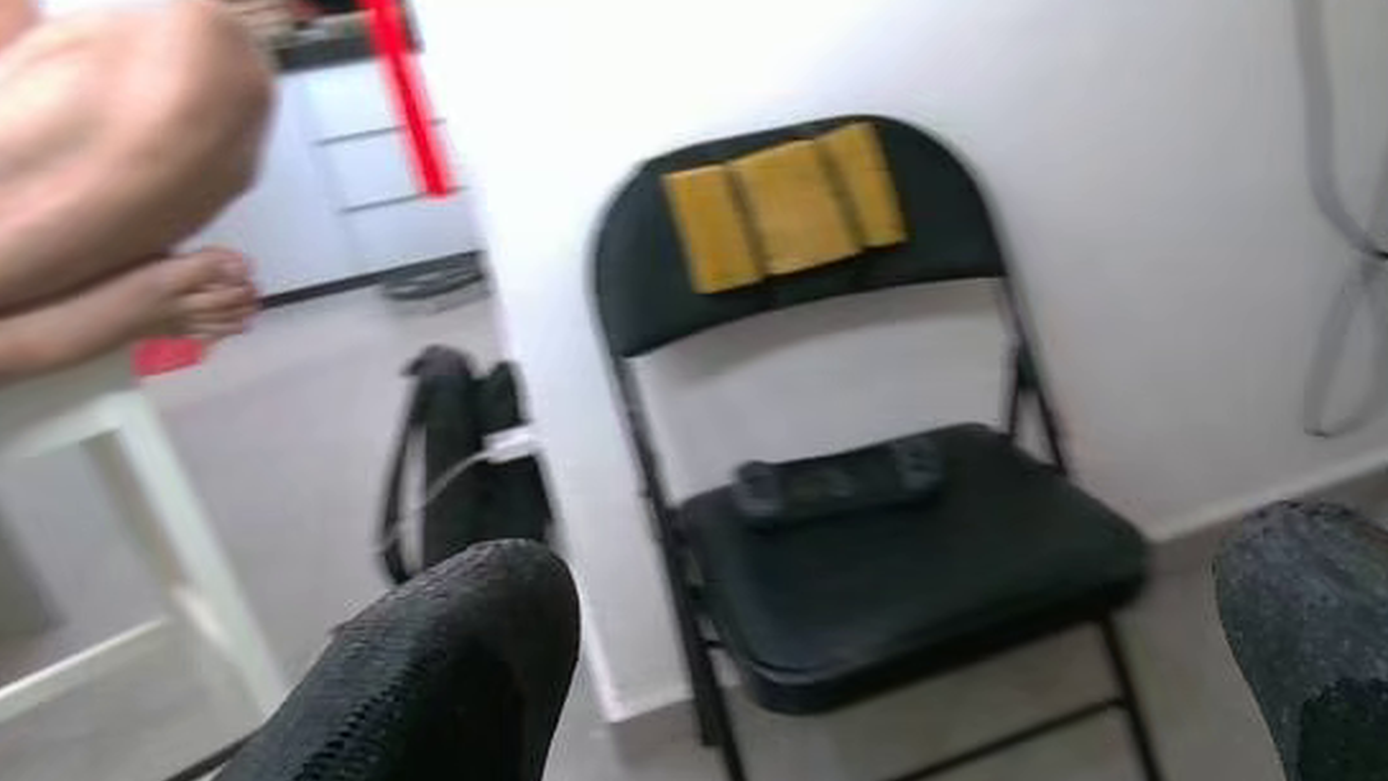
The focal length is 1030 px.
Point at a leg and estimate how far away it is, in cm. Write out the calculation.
Position in the image: (131, 113)
Endpoints: (133, 14), (133, 264)
Apparent span = 264 - 14 = 250 px
Physical span: about 19.7 cm
Depth = focal length * physical span / apparent span = 1030 * 19.7 / 250 = 81.2 cm
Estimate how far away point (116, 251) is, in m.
0.840
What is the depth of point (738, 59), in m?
0.994
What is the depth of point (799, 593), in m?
0.880
